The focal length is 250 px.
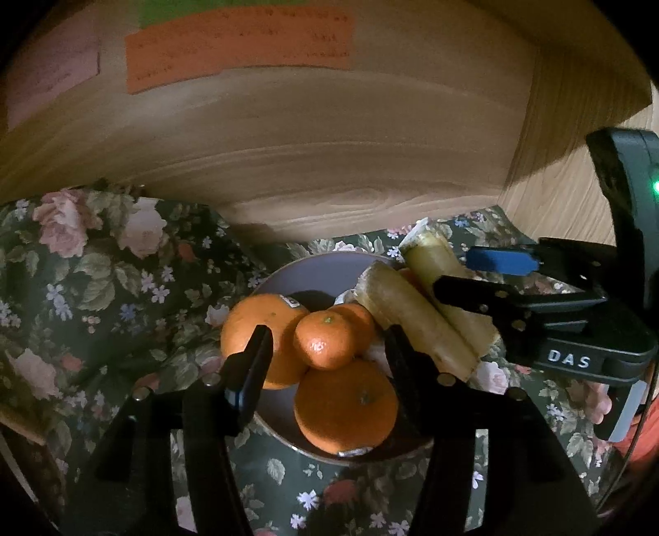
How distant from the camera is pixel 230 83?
0.162m

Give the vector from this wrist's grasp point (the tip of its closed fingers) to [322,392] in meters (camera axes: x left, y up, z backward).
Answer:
(0.003, -0.032, 0.007)

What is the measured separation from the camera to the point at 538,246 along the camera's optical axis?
13.6cm

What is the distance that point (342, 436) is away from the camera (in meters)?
0.110

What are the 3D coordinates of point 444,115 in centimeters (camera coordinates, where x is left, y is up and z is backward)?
(-14.0, 18.2, -24.5)

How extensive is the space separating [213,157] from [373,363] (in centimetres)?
21.9

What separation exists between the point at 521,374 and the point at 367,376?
17.6cm

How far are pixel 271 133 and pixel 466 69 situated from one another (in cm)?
24.8

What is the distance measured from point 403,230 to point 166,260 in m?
0.280

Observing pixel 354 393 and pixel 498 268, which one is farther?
pixel 498 268

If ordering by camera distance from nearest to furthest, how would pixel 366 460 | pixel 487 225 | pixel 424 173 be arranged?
pixel 366 460 → pixel 424 173 → pixel 487 225

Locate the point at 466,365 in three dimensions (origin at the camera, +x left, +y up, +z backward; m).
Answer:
(-0.092, -0.067, -0.143)

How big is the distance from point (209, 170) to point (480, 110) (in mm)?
341

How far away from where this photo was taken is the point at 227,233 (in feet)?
0.678

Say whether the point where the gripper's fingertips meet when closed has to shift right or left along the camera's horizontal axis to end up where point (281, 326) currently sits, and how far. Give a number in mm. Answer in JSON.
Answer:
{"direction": "left", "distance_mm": 28}

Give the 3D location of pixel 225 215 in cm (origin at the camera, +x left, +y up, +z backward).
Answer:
(10.9, 5.4, -24.8)

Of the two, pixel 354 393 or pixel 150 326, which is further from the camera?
pixel 150 326

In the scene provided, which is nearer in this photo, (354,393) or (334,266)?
(354,393)

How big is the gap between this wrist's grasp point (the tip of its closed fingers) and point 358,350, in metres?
0.034

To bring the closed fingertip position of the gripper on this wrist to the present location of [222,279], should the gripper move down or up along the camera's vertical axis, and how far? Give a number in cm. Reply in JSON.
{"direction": "up", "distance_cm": 2.2}

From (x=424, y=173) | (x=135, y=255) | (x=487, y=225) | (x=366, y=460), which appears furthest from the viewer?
(x=487, y=225)

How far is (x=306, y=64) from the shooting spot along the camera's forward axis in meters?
0.171

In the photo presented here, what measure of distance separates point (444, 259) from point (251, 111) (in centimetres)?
20.0

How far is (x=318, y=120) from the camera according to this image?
214 mm

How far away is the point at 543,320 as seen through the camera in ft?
0.276

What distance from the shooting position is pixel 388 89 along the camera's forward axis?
209 millimetres

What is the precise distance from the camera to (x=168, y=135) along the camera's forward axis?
0.171m
